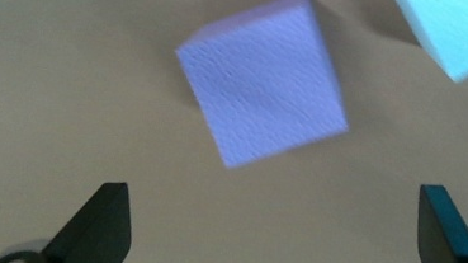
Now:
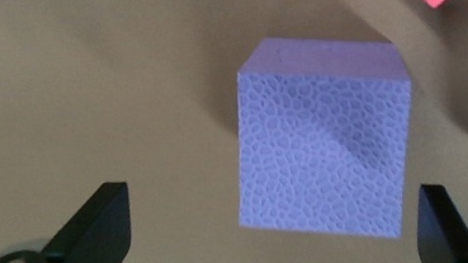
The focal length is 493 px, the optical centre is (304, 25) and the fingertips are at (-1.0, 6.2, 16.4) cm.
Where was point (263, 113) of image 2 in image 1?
[206, 73]
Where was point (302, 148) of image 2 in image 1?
[246, 89]
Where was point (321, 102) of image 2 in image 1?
[246, 48]
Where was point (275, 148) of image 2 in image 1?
[227, 96]
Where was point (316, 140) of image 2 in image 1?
[255, 79]
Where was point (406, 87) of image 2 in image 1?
[303, 12]
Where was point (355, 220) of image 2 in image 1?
[308, 127]
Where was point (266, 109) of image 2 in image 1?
[207, 69]
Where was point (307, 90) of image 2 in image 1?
[232, 43]
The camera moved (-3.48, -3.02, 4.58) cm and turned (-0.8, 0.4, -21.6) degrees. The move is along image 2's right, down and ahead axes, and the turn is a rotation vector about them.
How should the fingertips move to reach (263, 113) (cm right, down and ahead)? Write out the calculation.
Same point in image 1: (206, 73)
Lens distortion: small
Without the rotation = (206, 73) rotated by (0.8, -0.4, 21.6) degrees = (193, 26)
Disparity in y = 26 - 113 = -87 px
Pixels from centre = 26 - 25 = 1 px
Depth = (focal length × move down - pixels from centre × move ahead) / disparity = (493 × (-3.02) - 1 × 4.58) / (-87) = (-1488.86 - 4.58) / (-87) = -1493.44 / (-87) = 17.2 cm
Right of the camera = (x - centre x) × depth / focal length = (263 - 304) × 17.2 / 493 = -1.4 cm
Down from the camera = (y - centre y) × depth / focal length = (113 - 25) × 17.2 / 493 = 3.1 cm
Offset = (right, down, depth) - fingertips = (-1.4, 3.1, 17.2) - (-1.0, 6.2, 16.4) = (-0.4, -3.1, 0.8) cm
Between the fingers? no
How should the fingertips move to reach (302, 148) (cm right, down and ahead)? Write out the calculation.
Same point in image 1: (246, 89)
Lens distortion: small
Without the rotation = (246, 89) rotated by (0.8, -0.4, 21.6) degrees = (224, 56)
Disparity in y = 56 - 148 = -92 px
Pixels from centre = 56 - 25 = 31 px
Depth = (focal length × move down - pixels from centre × move ahead) / disparity = (493 × (-3.02) - 31 × 4.58) / (-92) = (-1488.86 - 141.98) / (-92) = -1630.84 / (-92) = 17.7 cm
Right of the camera = (x - centre x) × depth / focal length = (302 - 304) × 17.7 / 493 = -0.1 cm
Down from the camera = (y - centre y) × depth / focal length = (148 - 25) × 17.7 / 493 = 4.4 cm
Offset = (right, down, depth) - fingertips = (-0.1, 4.4, 17.7) - (-1.0, 6.2, 16.4) = (0.9, -1.8, 1.3) cm
Between the fingers? maybe
